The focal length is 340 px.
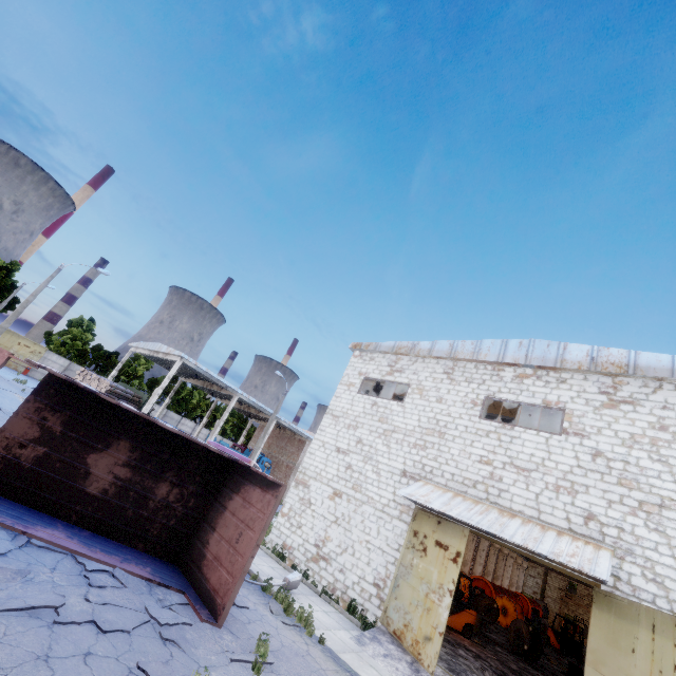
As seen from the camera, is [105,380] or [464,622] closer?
[464,622]

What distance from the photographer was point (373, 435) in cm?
1612

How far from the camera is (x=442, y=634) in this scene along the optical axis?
9.59 m

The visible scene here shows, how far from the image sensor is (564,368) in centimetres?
1291

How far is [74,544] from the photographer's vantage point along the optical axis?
759 centimetres

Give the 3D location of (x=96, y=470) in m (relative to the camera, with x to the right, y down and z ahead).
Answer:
(-6.37, 3.50, 8.91)

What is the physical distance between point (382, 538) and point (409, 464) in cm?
300

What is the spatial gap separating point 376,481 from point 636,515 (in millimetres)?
8613

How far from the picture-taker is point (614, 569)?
9.45 m

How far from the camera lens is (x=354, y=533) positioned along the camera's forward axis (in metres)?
14.0

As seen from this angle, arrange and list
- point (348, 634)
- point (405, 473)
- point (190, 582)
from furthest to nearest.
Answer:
1. point (405, 473)
2. point (348, 634)
3. point (190, 582)

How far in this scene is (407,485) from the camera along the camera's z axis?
1391 centimetres

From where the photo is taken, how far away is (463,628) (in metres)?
15.6

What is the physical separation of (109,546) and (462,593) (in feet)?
51.9

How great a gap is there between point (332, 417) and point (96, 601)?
12.7 m

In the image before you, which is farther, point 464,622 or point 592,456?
point 464,622

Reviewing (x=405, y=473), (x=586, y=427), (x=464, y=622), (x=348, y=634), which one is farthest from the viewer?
(x=464, y=622)

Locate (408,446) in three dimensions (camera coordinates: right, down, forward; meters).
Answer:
(3.09, 4.76, 14.87)

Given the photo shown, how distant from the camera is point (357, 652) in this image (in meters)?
9.59

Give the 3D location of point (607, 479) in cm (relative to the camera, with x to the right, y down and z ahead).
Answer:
(847, 443, 1061)

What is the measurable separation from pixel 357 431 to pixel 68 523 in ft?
37.2

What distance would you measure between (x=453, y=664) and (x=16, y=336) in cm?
5402

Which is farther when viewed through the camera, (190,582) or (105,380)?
(105,380)
